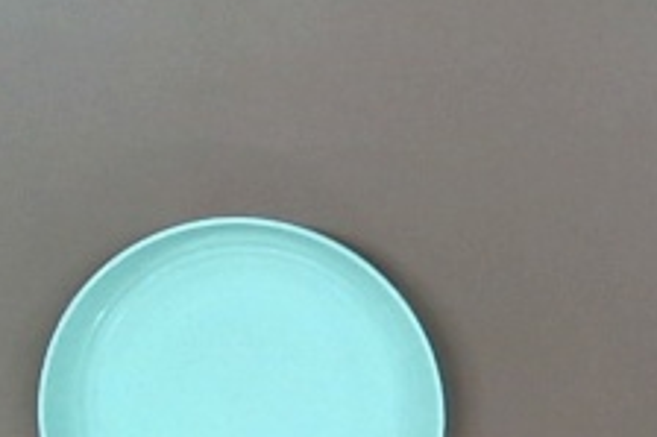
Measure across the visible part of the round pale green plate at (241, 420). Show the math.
Physical span ≈ 19.8 cm
Opposite edges: (39, 413), (441, 413)
Apparent span = 441 − 39 = 402 px
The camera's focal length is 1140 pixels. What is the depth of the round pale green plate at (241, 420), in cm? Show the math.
Depth = focal length × physical span / apparent span = 1140 × 19.8 / 402 = 56.1 cm
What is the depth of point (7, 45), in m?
0.556
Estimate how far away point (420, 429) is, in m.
0.562
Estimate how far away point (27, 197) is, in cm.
56.7
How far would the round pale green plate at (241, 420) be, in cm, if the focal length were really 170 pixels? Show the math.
Depth = focal length × physical span / apparent span = 170 × 19.8 / 402 = 8.4 cm
